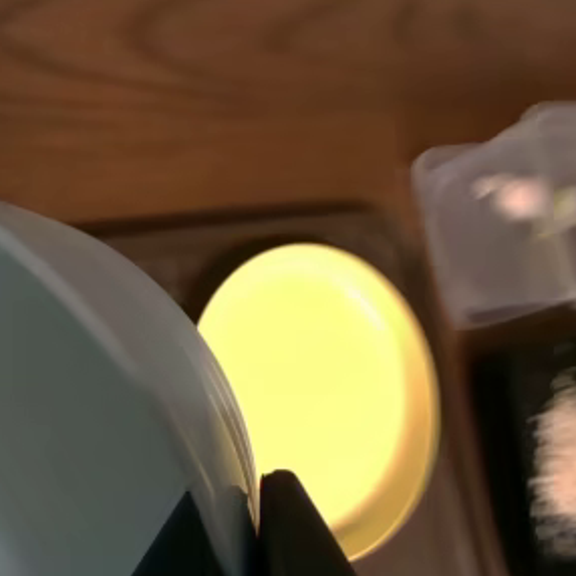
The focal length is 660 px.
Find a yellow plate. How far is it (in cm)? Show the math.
Position in the image: (309, 327)
Edge pixels: (279, 249), (390, 534)
Size in pixels = sqrt((390 - 279)^2 + (534 - 249)^2) = 306 px
Real size ≈ 18.6 cm
Depth = focal length * real size / size in pixels = 660 * 18.6 / 306 = 40.1 cm
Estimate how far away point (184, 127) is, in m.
0.402
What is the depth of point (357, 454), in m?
0.416
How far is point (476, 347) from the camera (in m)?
0.497
